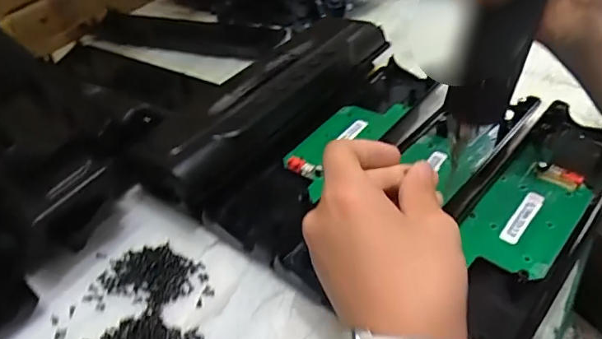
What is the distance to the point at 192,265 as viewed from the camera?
31.9cm

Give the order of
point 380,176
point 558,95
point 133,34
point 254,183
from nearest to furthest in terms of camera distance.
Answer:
point 380,176 → point 254,183 → point 558,95 → point 133,34

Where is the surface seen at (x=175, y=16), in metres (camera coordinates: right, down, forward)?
(-0.157, -0.191, 0.613)

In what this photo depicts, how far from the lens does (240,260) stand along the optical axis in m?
0.320

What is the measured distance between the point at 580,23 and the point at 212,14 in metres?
0.454

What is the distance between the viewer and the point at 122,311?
297 mm

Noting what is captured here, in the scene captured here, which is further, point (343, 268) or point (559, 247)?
point (559, 247)

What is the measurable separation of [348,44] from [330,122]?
76 mm

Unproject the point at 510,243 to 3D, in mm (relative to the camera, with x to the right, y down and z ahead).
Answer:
(127, 45, 304)

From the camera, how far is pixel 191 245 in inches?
13.03

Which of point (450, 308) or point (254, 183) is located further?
point (254, 183)

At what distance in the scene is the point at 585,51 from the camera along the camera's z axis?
27.2cm

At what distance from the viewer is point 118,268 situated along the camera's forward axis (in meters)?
0.320

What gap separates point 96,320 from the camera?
293 mm

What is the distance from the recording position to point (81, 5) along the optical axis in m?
1.146

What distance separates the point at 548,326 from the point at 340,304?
13.4 centimetres

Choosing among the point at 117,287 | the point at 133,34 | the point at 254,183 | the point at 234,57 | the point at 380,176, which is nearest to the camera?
the point at 380,176

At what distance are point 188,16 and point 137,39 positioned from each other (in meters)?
0.074

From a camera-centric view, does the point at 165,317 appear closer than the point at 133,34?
Yes

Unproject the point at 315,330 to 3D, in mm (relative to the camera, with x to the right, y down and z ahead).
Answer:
(8, 90, 277)

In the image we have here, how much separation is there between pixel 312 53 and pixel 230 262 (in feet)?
0.615

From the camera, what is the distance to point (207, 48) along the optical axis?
53.6cm

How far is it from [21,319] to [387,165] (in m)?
0.233
